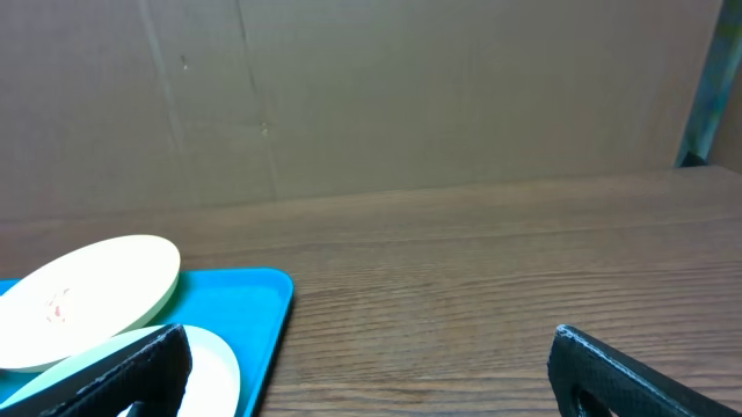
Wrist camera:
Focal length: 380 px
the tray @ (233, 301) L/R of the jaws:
left
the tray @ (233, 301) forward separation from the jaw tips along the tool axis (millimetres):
250
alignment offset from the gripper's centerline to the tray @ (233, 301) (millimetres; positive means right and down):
(-145, 187)
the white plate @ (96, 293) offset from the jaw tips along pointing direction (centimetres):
26.4
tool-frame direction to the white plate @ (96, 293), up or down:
down
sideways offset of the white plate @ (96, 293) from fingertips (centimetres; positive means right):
-30.4
